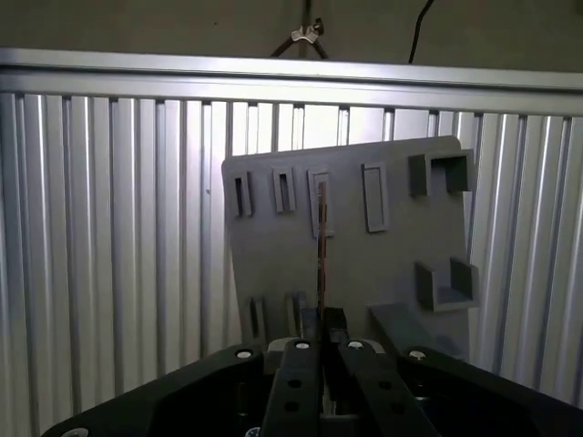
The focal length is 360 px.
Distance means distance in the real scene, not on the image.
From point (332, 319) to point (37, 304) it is 11.9 in.
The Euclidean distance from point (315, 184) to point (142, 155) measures 6.0 in.
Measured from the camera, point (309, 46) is 34.0 in away.
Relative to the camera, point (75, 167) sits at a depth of 12.2 in.
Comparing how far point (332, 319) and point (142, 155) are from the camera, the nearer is point (332, 319).
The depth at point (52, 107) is 11.9 in.
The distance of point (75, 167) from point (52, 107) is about 2.1 in.
